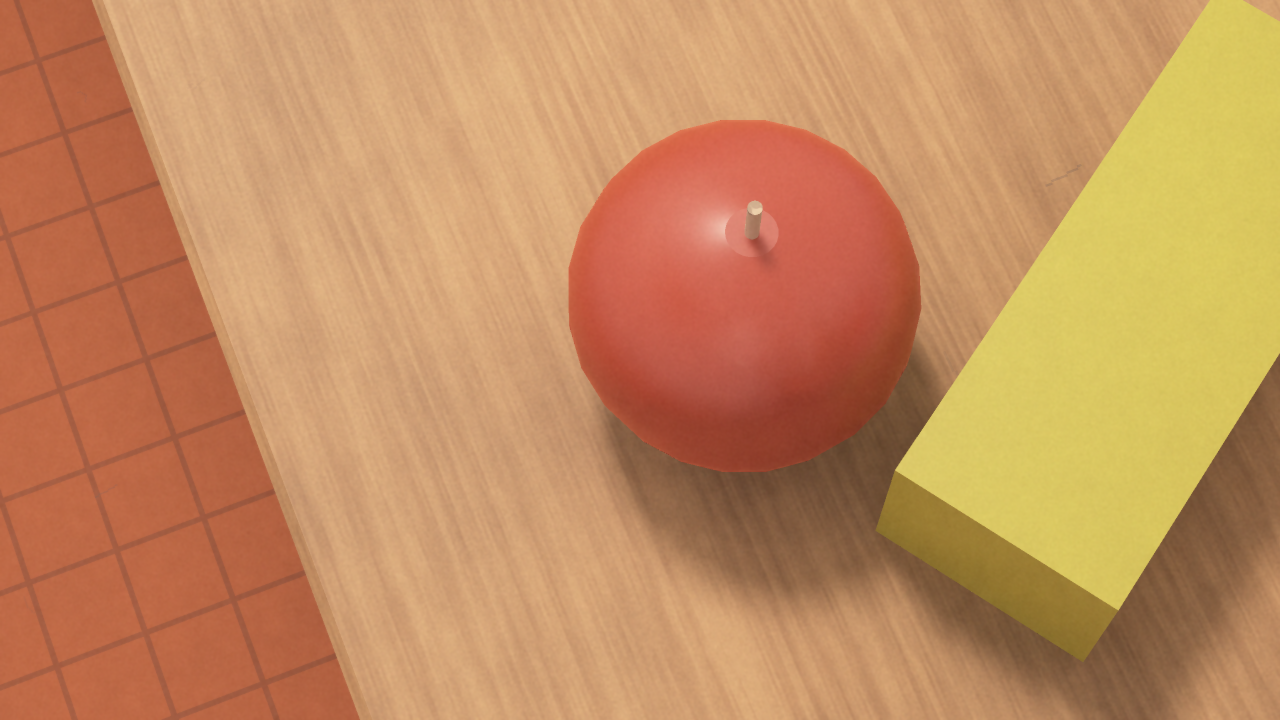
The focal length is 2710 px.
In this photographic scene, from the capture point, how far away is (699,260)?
44.7cm

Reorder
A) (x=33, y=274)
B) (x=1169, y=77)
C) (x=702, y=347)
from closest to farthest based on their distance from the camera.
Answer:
(x=702, y=347)
(x=1169, y=77)
(x=33, y=274)

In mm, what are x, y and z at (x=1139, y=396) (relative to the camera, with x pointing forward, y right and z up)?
(461, 85, -6)

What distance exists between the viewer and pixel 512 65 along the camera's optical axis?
52.1 cm

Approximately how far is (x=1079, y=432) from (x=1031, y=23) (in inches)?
4.02

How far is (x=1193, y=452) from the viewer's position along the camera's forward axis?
1.501 ft

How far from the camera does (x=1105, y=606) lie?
17.71 inches

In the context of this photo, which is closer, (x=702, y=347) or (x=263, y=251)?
(x=702, y=347)

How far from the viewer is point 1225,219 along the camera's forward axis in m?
0.473

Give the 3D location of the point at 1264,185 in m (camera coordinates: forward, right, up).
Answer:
(0.475, 0.110, 0.031)

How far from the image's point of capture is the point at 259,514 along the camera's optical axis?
1316 millimetres

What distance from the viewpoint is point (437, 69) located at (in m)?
0.520

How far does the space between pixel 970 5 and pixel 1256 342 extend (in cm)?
9.9

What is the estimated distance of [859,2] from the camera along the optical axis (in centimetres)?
52.6

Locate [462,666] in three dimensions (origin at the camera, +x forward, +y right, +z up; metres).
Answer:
(0.479, -0.031, -0.054)

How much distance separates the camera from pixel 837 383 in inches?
17.79

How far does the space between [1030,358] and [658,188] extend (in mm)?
70

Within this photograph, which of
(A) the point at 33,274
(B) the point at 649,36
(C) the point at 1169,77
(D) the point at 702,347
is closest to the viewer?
(D) the point at 702,347

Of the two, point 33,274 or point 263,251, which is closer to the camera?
point 263,251

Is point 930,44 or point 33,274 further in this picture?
point 33,274

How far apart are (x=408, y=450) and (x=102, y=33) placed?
96.1 centimetres

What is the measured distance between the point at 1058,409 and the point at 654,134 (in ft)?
0.335

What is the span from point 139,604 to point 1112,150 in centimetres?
89.8
